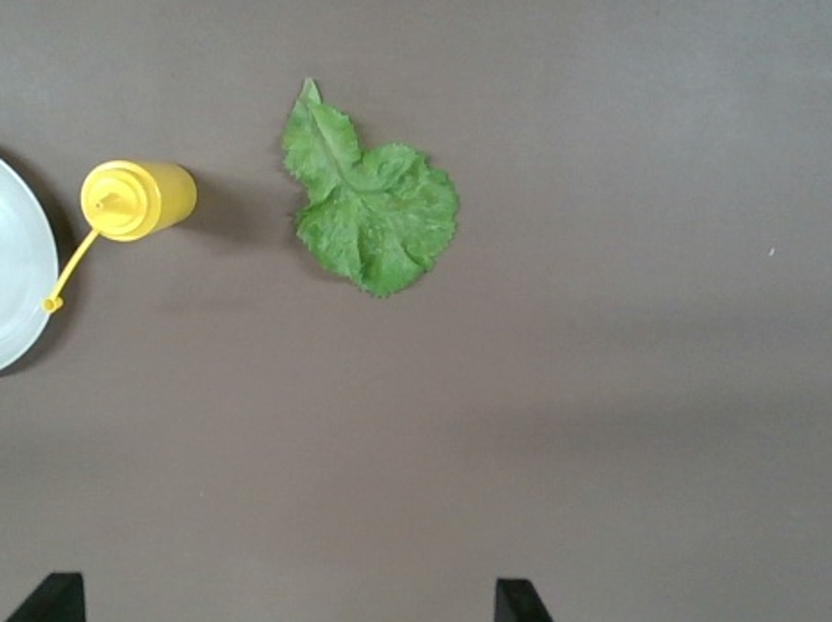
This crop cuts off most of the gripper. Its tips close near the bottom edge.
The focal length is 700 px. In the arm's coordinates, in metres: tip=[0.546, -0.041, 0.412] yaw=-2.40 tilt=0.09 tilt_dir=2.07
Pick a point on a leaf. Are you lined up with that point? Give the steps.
Leaf: at (379, 215)
Spot straight below the gripper: (335, 307)
Offset right in the image ≈ 0.036 m
Offset up in the image ≈ 0.074 m
Image right, in the arm's axes = (cos(yaw), sin(yaw)) = (cos(-2.40), sin(-2.40)) = (-0.737, -0.675)
Image up, in the arm's axes = (-sin(yaw), cos(yaw)) = (0.675, -0.737)
Move = offset right × image right + offset up × image up = 0.036 × (-0.737, -0.675) + 0.074 × (0.675, -0.737) = (0.023, -0.079) m
New position = tip + move = (0.546, -0.041) + (0.023, -0.079) = (0.569, -0.120) m
Distance to move = √(0.023² + (-0.079)²) = 0.082 m
Lined up (within 0.02 m)? 0.082 ≥ 0.02, so no
